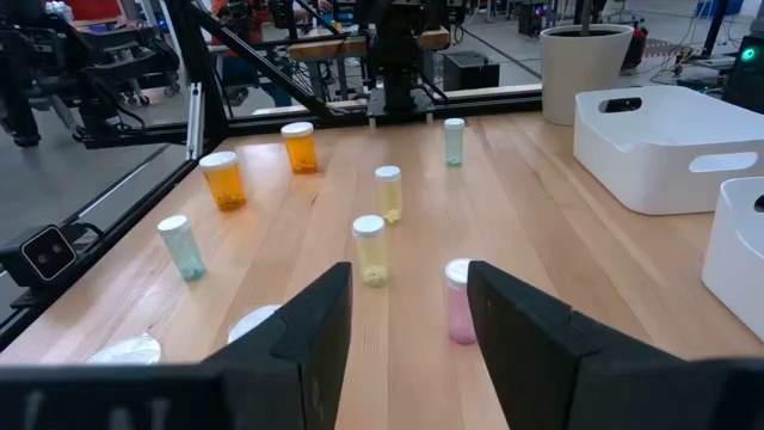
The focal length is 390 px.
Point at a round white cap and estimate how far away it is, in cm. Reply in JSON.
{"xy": [219, 160], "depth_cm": 47.4}
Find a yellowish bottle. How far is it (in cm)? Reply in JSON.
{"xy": [388, 173], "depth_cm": 40.4}
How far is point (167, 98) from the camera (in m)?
0.816
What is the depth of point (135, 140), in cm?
78.6
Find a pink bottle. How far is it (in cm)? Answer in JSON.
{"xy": [460, 315], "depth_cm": 26.8}
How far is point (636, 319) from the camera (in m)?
0.285
